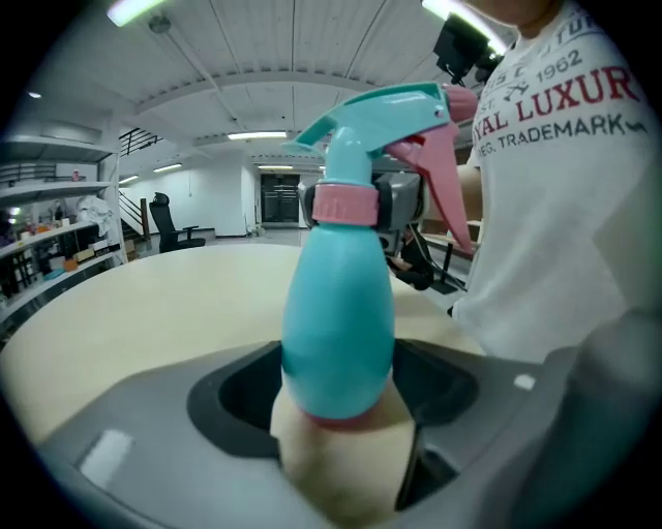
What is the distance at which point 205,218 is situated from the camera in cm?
426.5

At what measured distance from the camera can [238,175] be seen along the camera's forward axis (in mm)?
4169

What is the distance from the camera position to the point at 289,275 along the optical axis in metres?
0.373

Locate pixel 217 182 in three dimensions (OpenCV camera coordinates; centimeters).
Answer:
(-375.4, -270.0, 400.5)

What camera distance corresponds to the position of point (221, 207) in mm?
4374

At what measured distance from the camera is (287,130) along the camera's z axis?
9.823ft

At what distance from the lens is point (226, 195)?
4284 mm

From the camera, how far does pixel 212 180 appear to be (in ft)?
12.840

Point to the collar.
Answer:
(341, 204)

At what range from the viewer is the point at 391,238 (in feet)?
0.583
